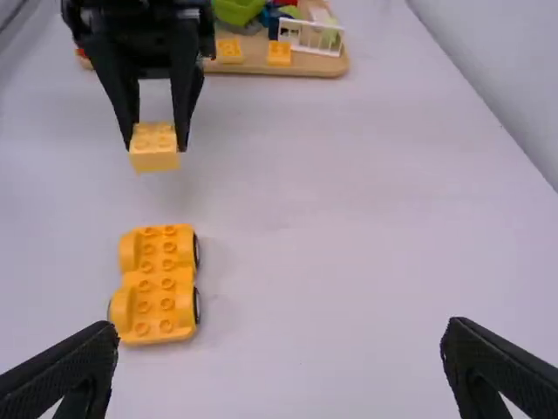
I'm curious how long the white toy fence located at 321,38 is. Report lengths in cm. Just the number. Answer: 9.8
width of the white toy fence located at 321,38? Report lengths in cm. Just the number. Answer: 4.1
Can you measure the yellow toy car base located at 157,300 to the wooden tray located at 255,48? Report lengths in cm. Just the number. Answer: 41.5
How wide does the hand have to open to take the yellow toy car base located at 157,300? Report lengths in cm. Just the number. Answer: 5.2
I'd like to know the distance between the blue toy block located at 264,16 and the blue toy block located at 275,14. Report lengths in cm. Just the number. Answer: 3.9
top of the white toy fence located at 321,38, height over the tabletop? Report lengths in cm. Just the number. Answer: 4.0
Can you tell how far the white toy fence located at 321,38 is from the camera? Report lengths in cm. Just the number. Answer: 50.9
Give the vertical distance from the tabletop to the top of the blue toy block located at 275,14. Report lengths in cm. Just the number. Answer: 3.8
